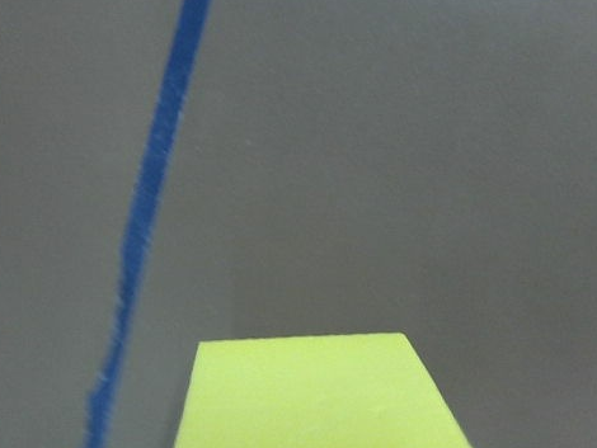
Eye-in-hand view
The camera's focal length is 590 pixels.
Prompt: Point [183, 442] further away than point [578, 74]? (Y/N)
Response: N

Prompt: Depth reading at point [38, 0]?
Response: 21.0 cm

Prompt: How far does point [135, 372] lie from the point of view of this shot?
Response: 22.7 cm

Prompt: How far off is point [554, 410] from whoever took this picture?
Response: 22.7 cm

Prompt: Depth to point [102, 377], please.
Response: 22.7 cm

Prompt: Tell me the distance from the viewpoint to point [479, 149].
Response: 21.6 cm

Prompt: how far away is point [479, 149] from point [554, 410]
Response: 10.2 cm

